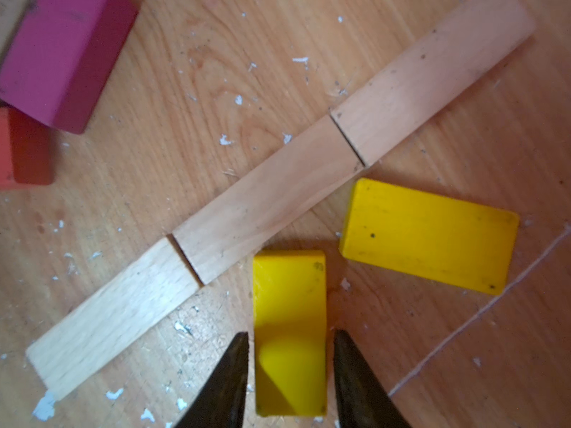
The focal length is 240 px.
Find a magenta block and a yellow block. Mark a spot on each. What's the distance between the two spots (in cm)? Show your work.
Magenta block: pixel (71, 34), depth ≈ 9.9 cm
Yellow block: pixel (445, 239), depth ≈ 8.8 cm
Difference in the image plane ≈ 16.7 cm
Depth difference = 9.9 - 8.8 = 1.1 cm
Straight-line distance = √(difference in the image plane² + depth difference²) = √(16.7² + 1.1²) = 16.7 cm
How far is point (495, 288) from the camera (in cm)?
8.7
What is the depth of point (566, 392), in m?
0.099
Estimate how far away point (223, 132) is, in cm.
10.8
